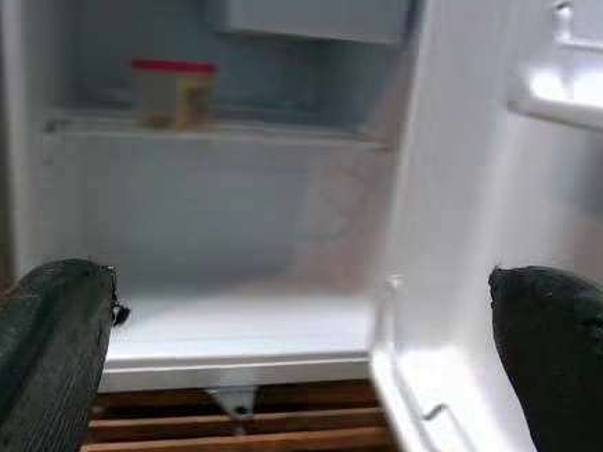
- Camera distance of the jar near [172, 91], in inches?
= 21.0
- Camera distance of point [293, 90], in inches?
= 32.4
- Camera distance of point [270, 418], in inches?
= 20.7
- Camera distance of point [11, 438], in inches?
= 2.3
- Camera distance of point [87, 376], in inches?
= 3.4
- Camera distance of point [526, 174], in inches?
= 15.4
